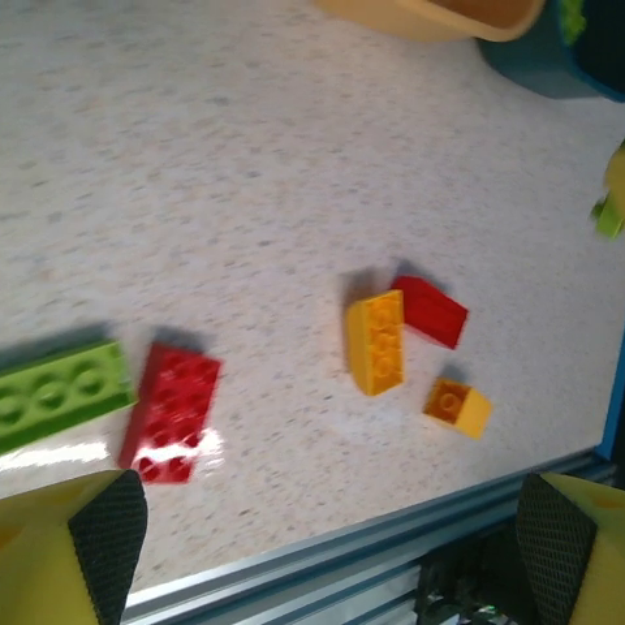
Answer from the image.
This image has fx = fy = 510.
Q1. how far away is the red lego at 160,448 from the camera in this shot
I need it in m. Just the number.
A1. 0.236

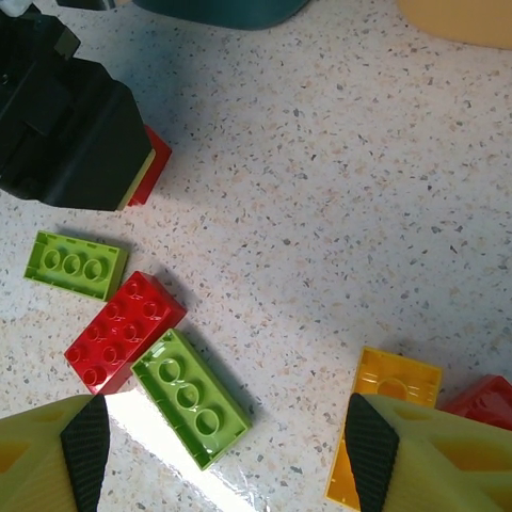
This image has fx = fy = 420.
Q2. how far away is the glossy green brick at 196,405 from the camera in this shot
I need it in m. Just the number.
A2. 0.206

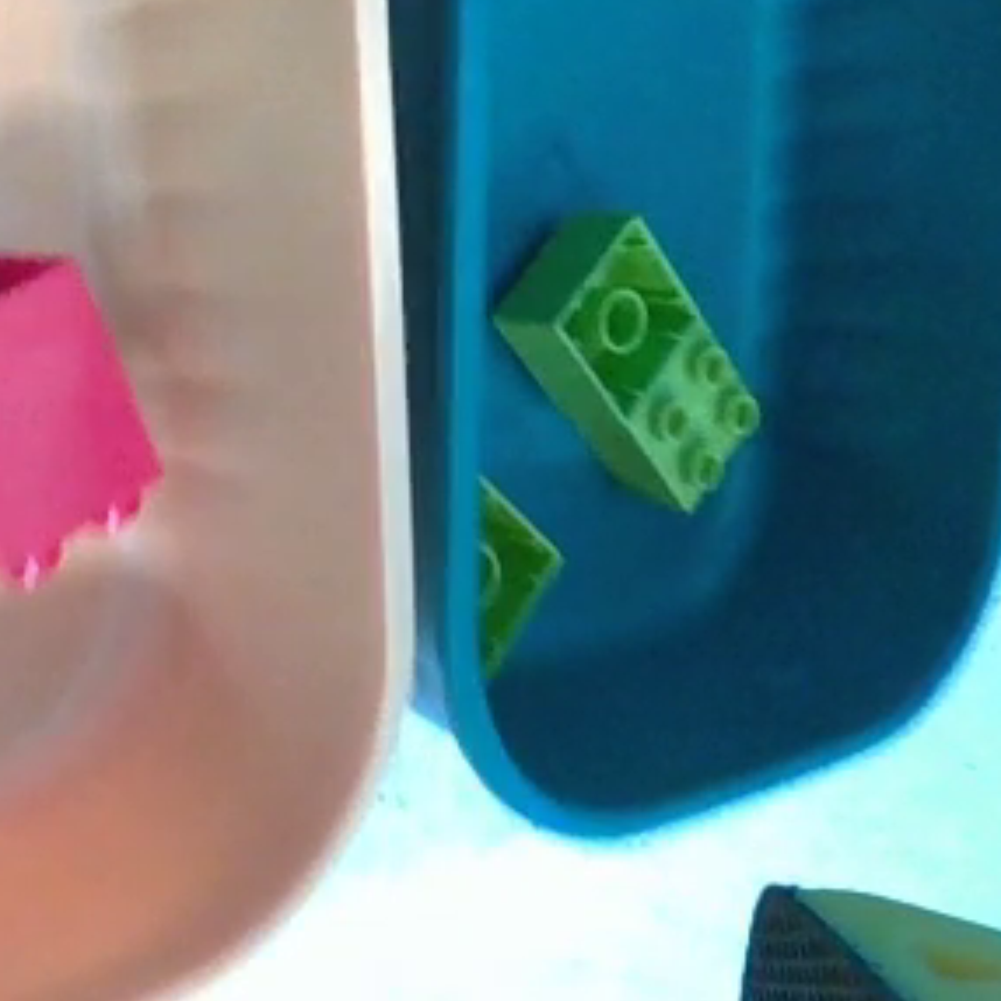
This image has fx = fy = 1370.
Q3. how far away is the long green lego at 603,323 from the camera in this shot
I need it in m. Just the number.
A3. 0.280

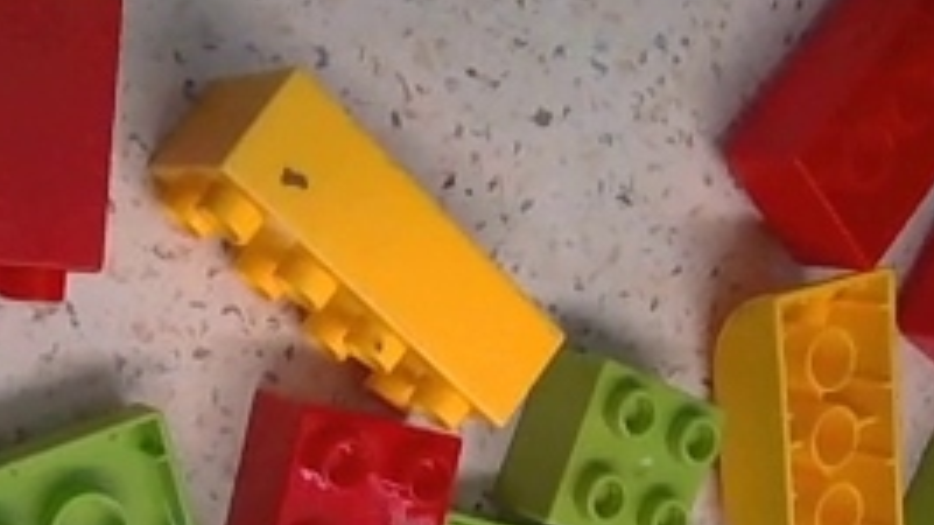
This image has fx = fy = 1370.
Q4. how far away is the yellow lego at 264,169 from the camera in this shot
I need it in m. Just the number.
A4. 0.193

